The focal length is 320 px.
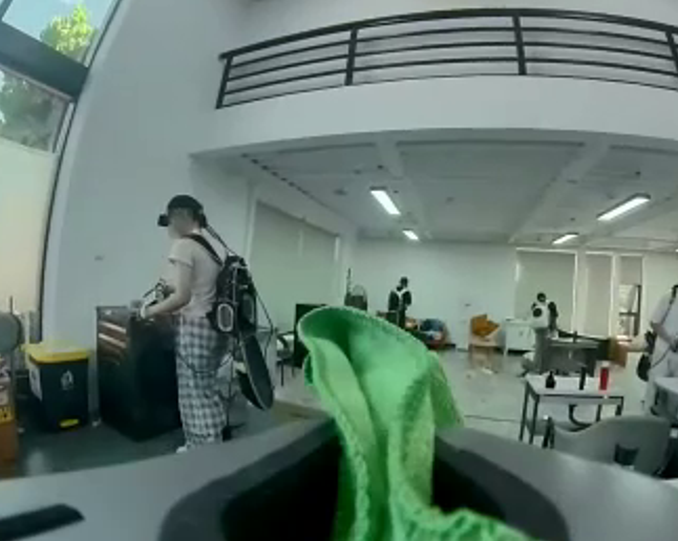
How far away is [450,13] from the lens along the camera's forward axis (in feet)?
7.29

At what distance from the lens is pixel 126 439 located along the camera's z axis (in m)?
1.73

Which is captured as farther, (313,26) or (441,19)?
(313,26)

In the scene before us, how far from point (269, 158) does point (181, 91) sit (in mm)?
1254

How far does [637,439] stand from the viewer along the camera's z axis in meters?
0.70

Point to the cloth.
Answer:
(383, 382)

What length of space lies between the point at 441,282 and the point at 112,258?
5.02 m

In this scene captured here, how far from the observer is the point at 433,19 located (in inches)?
90.26

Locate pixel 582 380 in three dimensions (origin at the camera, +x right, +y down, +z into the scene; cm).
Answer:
(168.0, 78.5, 178.0)

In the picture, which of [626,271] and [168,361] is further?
[626,271]

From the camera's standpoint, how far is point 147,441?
1.77 meters

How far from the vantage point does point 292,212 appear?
16.218 ft

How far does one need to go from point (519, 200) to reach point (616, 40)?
241.6 centimetres

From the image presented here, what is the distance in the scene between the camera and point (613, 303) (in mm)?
4522

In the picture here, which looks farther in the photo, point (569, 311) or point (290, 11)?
point (569, 311)

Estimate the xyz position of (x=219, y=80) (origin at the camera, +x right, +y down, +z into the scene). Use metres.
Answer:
(-1.367, -2.107, 3.133)

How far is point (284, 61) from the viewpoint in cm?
284.1

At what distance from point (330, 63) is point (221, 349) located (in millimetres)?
2620
